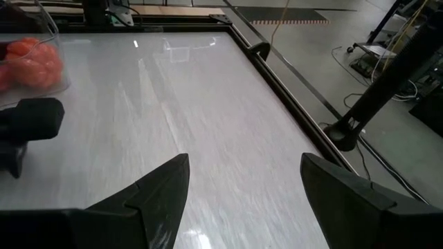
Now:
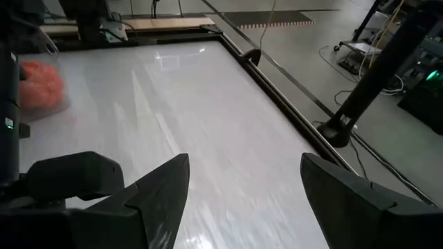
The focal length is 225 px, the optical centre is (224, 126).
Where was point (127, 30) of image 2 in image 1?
[133, 15]
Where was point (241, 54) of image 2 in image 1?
[250, 46]
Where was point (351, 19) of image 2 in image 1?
[367, 21]
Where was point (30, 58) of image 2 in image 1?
[30, 36]
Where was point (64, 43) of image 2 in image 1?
[67, 23]
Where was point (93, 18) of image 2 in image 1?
[100, 0]
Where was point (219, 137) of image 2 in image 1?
[220, 131]
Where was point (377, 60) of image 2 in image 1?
[391, 64]
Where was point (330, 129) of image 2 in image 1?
[337, 132]
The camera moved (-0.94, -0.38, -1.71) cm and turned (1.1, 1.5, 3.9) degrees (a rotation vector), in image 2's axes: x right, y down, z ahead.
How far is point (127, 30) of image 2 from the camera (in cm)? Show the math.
Match in image 1: (133, 15)
Lens distortion: small
Corrected for the turn = (133, 15) rotated by (-1.1, -1.5, -3.9) degrees = (120, 26)
Shift in x = 120 - 127 = -7 px, too small to triangulate
Estimated depth ≈ 65.7 cm
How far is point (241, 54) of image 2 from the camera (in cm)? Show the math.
Match in image 1: (250, 46)
Lens distortion: small
Corrected for the turn = (250, 46) rotated by (-1.1, -1.5, -3.9) degrees = (239, 50)
Shift in y = 50 - 54 = -4 px, too small to triangulate
Estimated depth ≈ 66.2 cm
